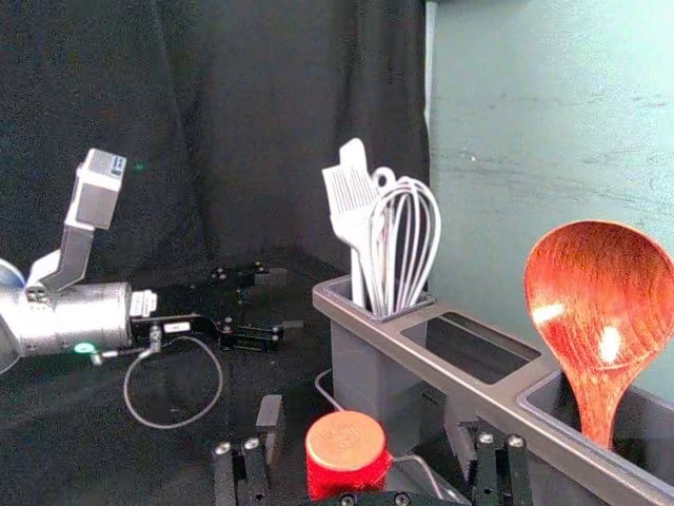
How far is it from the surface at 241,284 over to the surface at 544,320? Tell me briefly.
Looks like 0.294 m.

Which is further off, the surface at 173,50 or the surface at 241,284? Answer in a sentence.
The surface at 173,50, it's more distant.

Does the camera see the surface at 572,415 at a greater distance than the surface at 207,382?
no

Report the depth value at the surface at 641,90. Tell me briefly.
About 0.576 m.

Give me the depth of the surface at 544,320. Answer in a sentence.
The camera is 0.201 m from the surface at 544,320.

